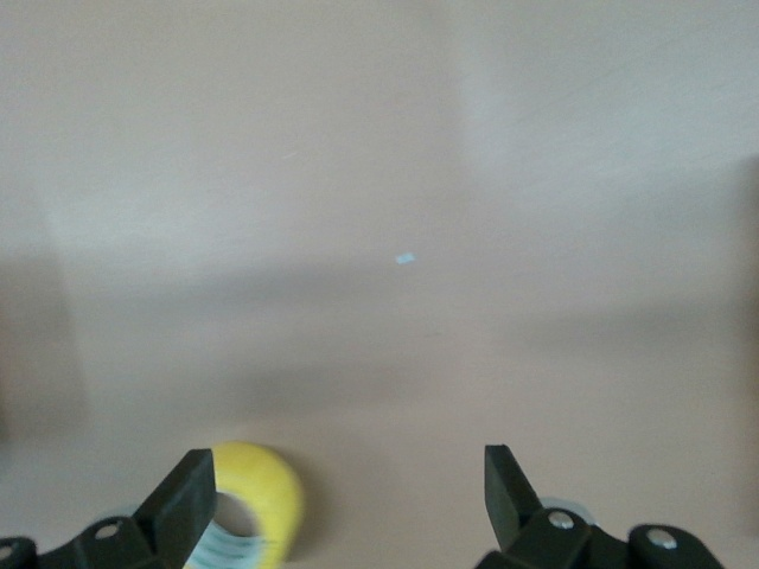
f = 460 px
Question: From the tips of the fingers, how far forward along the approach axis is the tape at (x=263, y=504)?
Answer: 17.8cm.

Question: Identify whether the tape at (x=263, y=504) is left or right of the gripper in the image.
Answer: Left.

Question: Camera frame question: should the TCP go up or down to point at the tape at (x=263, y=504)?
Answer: Down.

